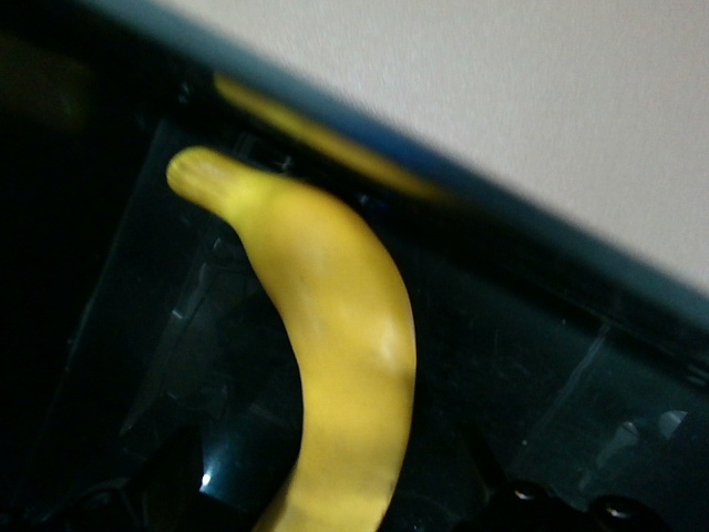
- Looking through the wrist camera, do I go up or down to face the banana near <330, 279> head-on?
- up
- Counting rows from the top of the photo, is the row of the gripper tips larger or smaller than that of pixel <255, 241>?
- larger
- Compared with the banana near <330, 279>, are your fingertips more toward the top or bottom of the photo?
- bottom
